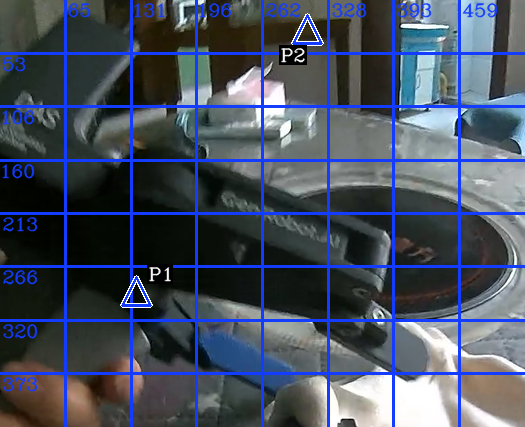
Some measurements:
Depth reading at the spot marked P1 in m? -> 0.158 m
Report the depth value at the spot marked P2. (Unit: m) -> 2.688 m
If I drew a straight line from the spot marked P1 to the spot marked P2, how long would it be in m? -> 2.783 m
